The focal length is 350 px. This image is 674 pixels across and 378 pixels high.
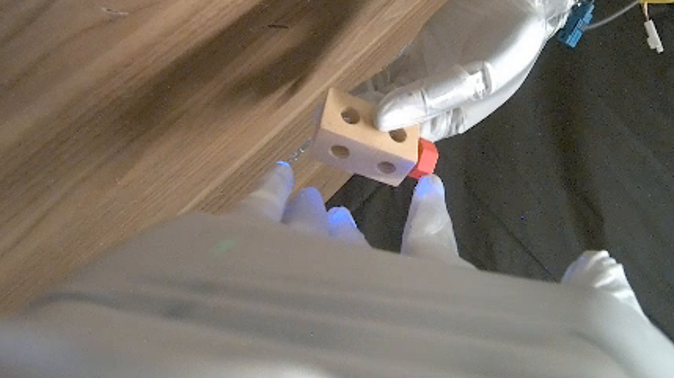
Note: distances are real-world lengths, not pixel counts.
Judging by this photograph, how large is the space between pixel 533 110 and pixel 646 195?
0.309m

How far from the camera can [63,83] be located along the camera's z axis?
21.3 centimetres

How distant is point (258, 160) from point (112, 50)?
0.669 ft

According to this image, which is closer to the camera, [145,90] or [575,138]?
[145,90]

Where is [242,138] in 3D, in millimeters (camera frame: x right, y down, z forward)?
(-88, -46, 361)

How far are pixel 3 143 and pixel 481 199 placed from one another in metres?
0.697

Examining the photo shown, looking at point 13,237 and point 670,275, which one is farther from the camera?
point 670,275

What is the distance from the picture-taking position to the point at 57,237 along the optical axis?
287mm

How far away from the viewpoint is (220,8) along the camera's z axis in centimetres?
24.3

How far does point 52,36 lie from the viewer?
0.193 meters

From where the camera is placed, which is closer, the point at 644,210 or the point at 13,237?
the point at 13,237

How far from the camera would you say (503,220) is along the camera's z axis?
27.52 inches

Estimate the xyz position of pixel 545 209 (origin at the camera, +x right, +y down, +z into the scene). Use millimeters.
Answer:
(458, 41, 698)

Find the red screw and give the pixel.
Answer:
(424, 160)

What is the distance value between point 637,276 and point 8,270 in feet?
3.070

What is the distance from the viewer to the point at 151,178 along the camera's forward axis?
311 millimetres

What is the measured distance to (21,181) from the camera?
23.7 centimetres

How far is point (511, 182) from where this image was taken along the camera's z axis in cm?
71.9
